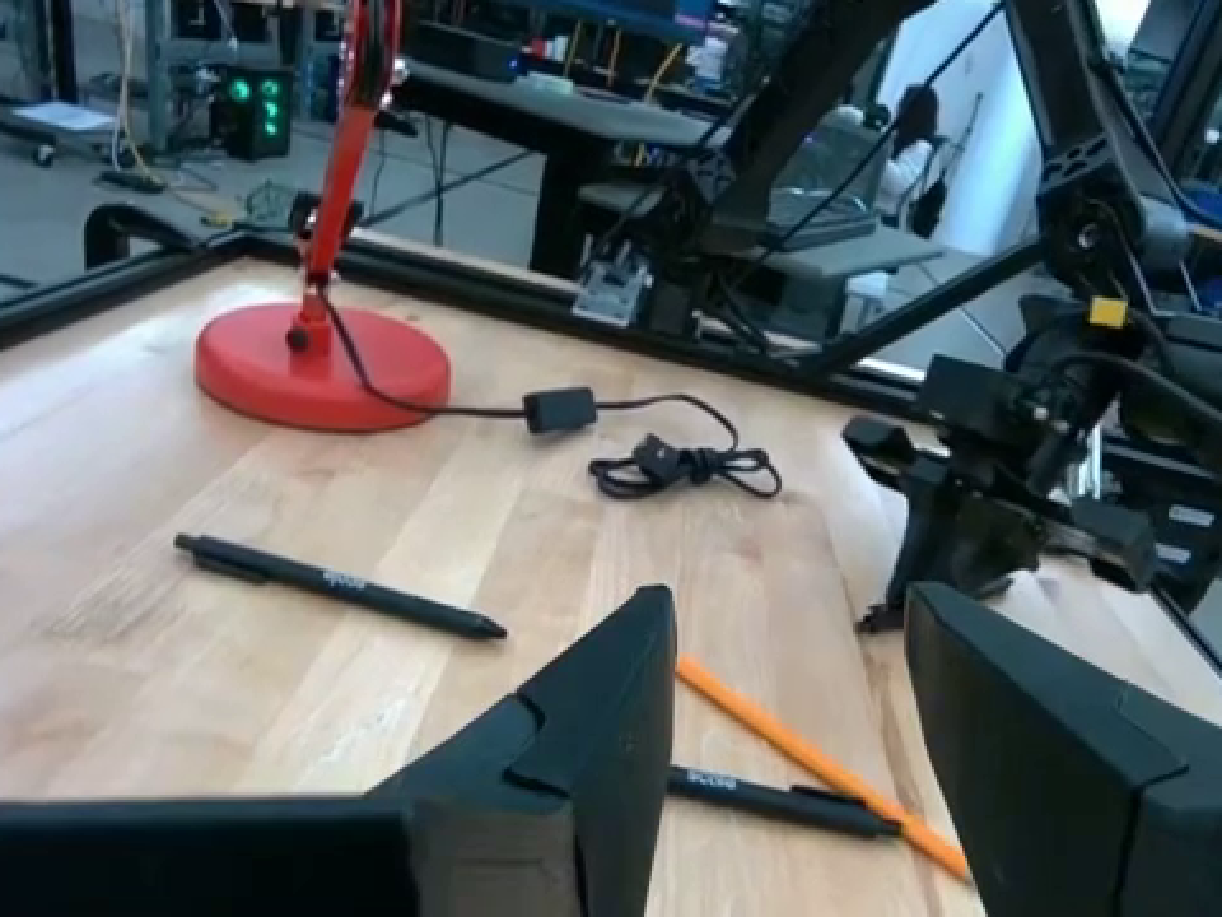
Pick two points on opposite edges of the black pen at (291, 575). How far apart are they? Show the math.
Physical size ≈ 14.8 cm
Opposite edges: (173, 544), (505, 633)
Size in the image = sqrt((505 - 173)^2 + (633 - 544)^2) = 344 px
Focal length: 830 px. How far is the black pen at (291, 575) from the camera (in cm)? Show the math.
Depth = focal length * physical size / size in the image = 830 * 14.8 / 344 = 35.7 cm
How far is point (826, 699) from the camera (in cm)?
37.7
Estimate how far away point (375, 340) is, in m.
0.544
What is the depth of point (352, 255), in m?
0.734
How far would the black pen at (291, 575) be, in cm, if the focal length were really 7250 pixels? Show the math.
Depth = focal length * physical size / size in the image = 7250 * 14.8 / 344 = 311.9 cm
